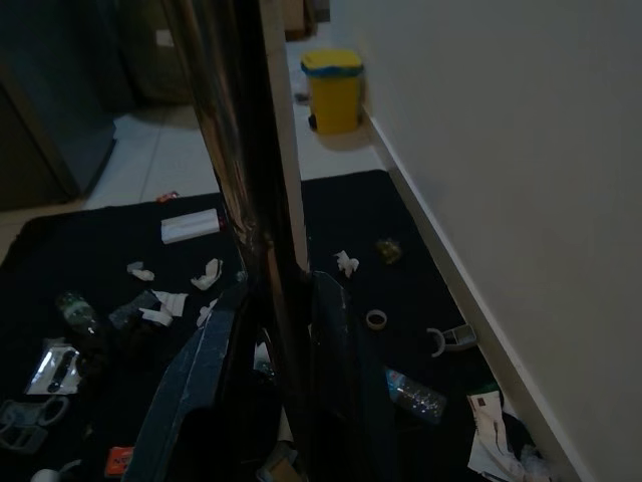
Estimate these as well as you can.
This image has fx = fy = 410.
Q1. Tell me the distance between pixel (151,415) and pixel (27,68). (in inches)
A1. 48.4

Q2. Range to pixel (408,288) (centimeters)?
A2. 87.7

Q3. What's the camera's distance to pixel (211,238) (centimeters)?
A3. 103.7

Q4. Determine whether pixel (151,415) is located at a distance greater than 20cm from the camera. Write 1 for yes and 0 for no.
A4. 0

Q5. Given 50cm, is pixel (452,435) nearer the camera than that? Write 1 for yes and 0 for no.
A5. 0

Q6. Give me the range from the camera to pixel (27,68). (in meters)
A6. 0.986

